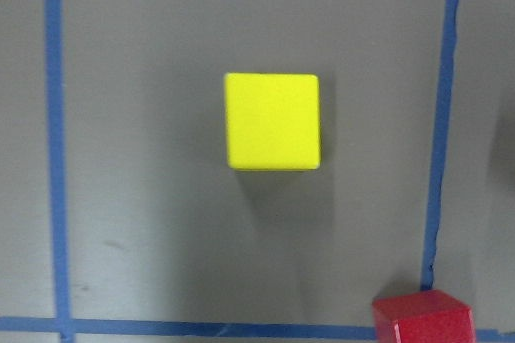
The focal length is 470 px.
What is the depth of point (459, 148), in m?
0.31
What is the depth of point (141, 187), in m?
0.30
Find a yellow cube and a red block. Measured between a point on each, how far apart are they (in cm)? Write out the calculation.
Yellow cube: at (271, 107), depth ≈ 25.8 cm
Red block: at (425, 329), depth ≈ 28.2 cm
Difference across the image ≈ 15.7 cm
Depth difference = 28.2 - 25.8 = 2.4 cm
Straight-line distance = sqrt(difference across the image^2 + depth difference^2) = sqrt(15.7^2 + 2.4^2) = 15.9 cm
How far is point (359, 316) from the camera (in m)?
0.33
